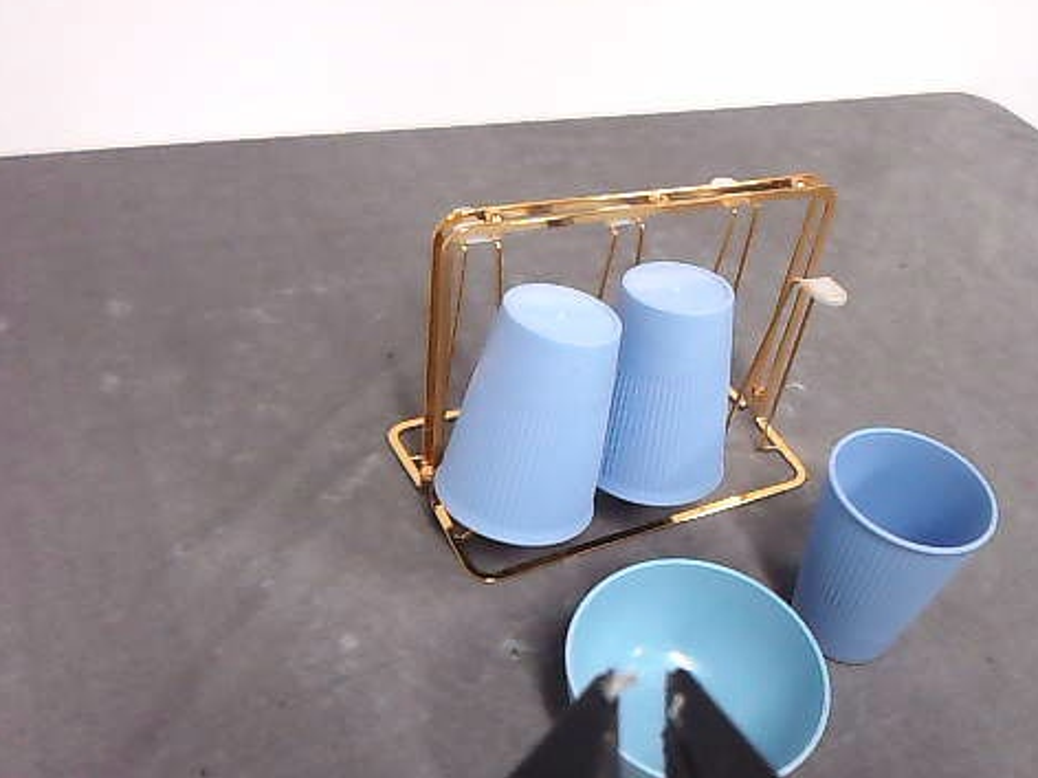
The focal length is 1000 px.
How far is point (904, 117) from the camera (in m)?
1.09
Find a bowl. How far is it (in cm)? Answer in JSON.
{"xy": [663, 616], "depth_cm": 48.7}
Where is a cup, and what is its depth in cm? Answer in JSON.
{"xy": [907, 508], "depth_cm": 52.1}
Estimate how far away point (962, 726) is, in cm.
51.6
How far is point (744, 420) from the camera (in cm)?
66.2
